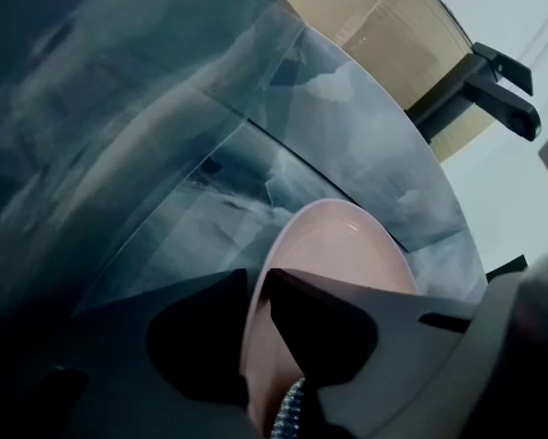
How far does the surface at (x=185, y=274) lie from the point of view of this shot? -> approx. 0.092 m
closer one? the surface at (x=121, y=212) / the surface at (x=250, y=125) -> the surface at (x=121, y=212)
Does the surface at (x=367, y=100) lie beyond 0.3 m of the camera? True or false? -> false
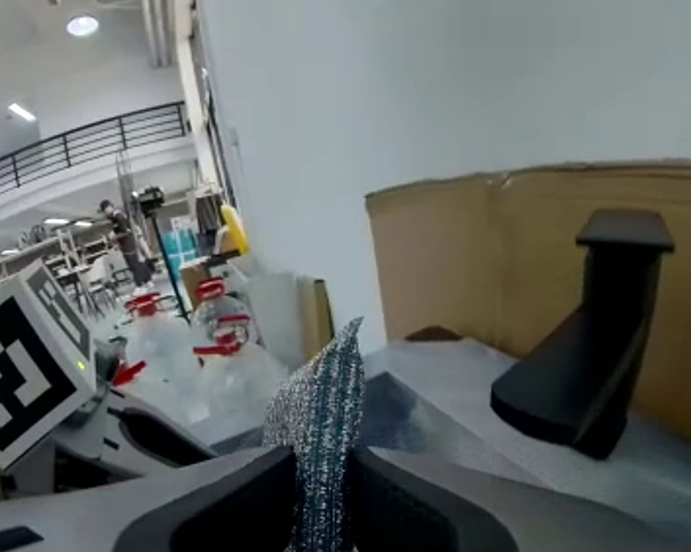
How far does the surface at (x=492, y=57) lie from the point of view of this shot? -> approx. 0.275 m
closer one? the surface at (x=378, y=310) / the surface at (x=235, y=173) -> the surface at (x=378, y=310)
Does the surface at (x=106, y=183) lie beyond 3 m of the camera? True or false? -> true
